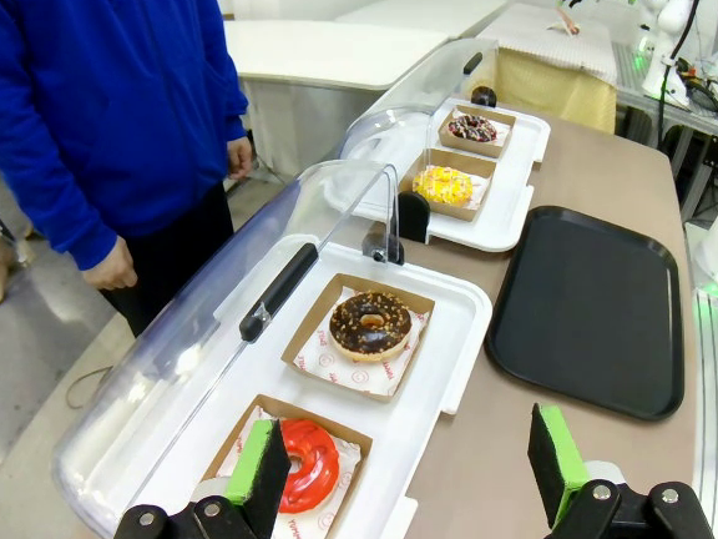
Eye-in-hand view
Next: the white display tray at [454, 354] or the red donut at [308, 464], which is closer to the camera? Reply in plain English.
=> From the camera's viewpoint, the closer of the white display tray at [454, 354] and the red donut at [308, 464] is the red donut.
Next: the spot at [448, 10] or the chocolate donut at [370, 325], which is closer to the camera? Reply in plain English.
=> From the camera's viewpoint, the closer of the spot at [448, 10] and the chocolate donut at [370, 325] is the chocolate donut at [370, 325].
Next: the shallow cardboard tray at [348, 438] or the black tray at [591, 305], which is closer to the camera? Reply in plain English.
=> From the camera's viewpoint, the closer of the shallow cardboard tray at [348, 438] and the black tray at [591, 305] is the shallow cardboard tray.
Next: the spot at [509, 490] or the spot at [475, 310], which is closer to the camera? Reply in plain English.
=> From the camera's viewpoint, the closer of the spot at [509, 490] and the spot at [475, 310] is the spot at [509, 490].
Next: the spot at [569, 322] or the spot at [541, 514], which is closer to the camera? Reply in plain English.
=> From the camera's viewpoint, the closer of the spot at [569, 322] and the spot at [541, 514] is the spot at [541, 514].
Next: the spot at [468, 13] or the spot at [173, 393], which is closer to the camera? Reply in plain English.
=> From the camera's viewpoint, the closer of the spot at [468, 13] and the spot at [173, 393] is the spot at [173, 393].
